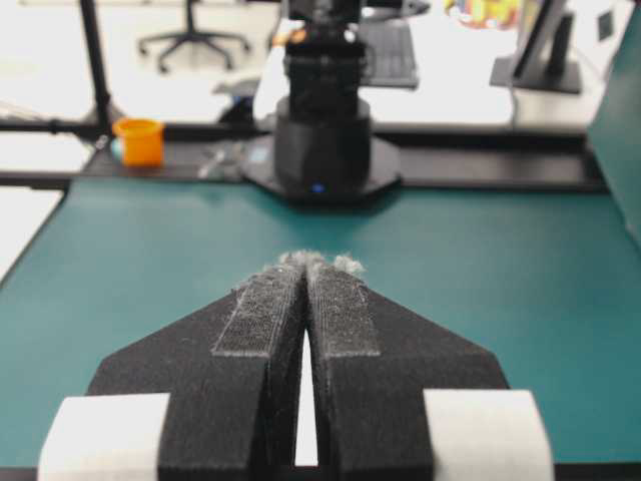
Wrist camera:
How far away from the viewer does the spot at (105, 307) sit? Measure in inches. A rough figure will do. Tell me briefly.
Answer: Looking through the camera, the spot at (105, 307) is about 24 in away.
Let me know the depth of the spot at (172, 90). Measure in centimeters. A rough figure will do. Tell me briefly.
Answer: From the lens, the spot at (172, 90) is about 110 cm away.
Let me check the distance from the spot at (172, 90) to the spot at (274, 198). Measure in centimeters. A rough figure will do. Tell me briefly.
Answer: The spot at (172, 90) and the spot at (274, 198) are 41 cm apart.
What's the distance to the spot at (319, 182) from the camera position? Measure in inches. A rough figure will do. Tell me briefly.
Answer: The distance between the lens and the spot at (319, 182) is 31 in.
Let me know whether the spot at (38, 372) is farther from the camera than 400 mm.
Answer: Yes.
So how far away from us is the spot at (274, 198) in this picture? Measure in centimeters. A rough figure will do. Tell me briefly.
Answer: The range from the camera to the spot at (274, 198) is 80 cm.
